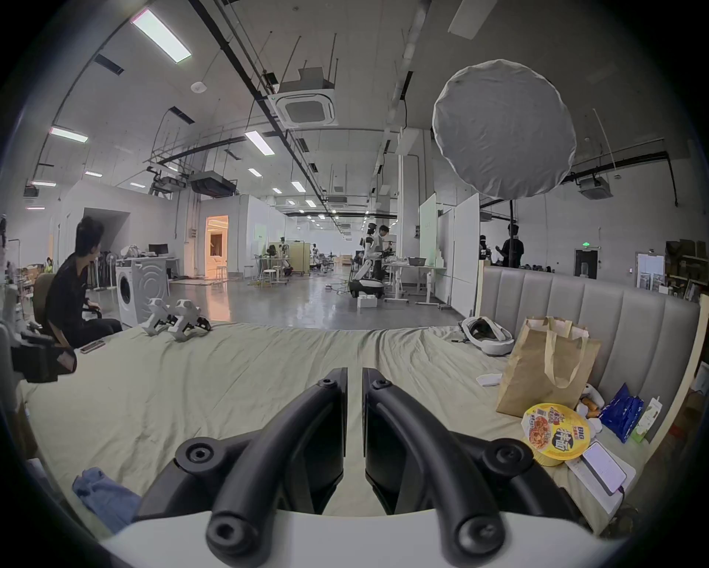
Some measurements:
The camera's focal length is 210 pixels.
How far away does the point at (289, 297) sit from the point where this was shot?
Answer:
4.28 meters.
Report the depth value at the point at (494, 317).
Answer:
About 0.90 meters.
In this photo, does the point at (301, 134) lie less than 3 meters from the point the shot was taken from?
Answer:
no
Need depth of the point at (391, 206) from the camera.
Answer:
Around 6.90 meters.
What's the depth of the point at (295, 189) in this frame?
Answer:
Estimated at 6.98 meters.
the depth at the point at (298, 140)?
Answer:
Looks like 5.60 meters.
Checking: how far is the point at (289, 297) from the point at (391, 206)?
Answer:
I'd say 4.77 meters.
